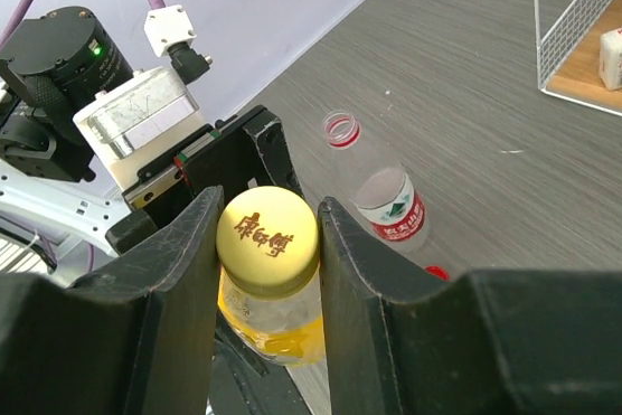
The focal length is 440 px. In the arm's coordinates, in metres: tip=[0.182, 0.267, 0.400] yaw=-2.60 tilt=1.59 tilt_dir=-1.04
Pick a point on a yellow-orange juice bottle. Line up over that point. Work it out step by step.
Yellow-orange juice bottle: pixel (269, 250)
Spot straight below the gripper: (465, 408)
Offset right in the picture ≈ 0.007 m (measured in the arm's xy plane; from this camera angle, the point appears left of the landing spot)
Offset up in the picture ≈ -0.025 m (measured in the arm's xy plane; from this camera angle, the point appears above the landing spot)
Picture right, in the arm's axes = (cos(yaw), sin(yaw)) = (cos(-2.60), sin(-2.60)) = (-0.857, -0.516)
Picture up, in the arm's axes = (-sin(yaw), cos(yaw)) = (0.516, -0.857)
Move = offset right × picture right + offset up × picture up = 0.007 × (-0.857, -0.516) + (-0.025) × (0.516, -0.857) = (-0.019, 0.018) m
Goal = tip + move = (0.182, 0.267) + (-0.019, 0.018) = (0.163, 0.285) m
Distance to move = √((-0.019)² + 0.018²) = 0.026 m
Lined up before moving (within 0.02 m)? 0.026 ≥ 0.02, so no
